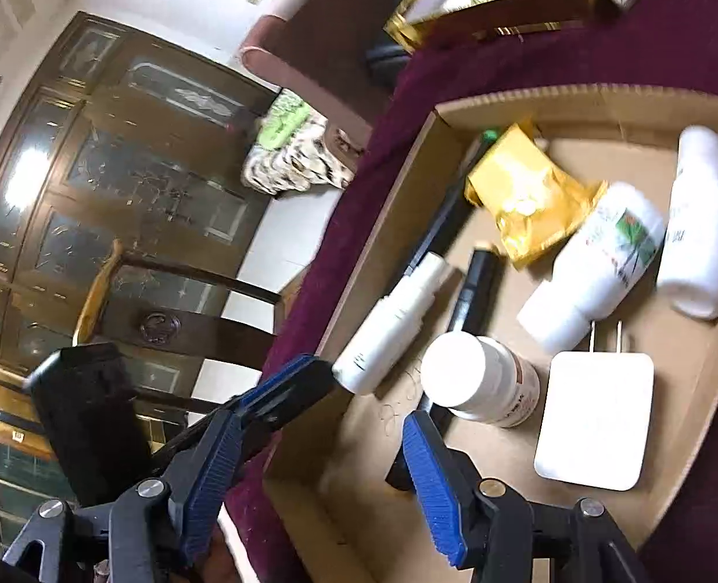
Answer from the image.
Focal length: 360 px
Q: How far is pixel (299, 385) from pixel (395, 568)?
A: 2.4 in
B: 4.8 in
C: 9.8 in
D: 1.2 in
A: B: 4.8 in
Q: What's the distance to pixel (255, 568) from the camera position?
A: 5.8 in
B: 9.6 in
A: B: 9.6 in
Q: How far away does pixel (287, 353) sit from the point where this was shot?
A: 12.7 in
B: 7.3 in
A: A: 12.7 in
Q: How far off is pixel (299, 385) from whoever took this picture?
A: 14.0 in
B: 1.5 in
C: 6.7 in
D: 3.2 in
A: C: 6.7 in
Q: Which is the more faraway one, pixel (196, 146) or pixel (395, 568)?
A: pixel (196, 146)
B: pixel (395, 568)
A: A: pixel (196, 146)
